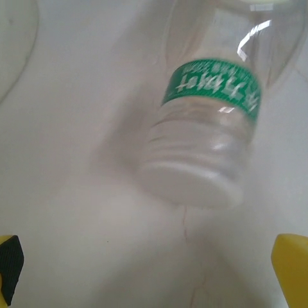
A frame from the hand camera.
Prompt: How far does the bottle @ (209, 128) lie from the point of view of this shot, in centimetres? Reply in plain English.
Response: In this image, the depth of the bottle @ (209, 128) is roughly 8.7 centimetres.

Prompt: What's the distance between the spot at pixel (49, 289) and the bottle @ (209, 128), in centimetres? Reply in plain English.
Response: The real-world distance between the spot at pixel (49, 289) and the bottle @ (209, 128) is approximately 8.9 centimetres.

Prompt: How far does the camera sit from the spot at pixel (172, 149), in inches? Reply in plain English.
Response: The depth of the spot at pixel (172, 149) is 3.4 inches.

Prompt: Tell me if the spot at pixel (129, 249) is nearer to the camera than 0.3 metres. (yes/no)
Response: yes

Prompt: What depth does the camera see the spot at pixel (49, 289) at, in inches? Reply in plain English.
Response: The spot at pixel (49, 289) appears at a camera distance of 3.9 inches.

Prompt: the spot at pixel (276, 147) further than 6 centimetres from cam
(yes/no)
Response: yes

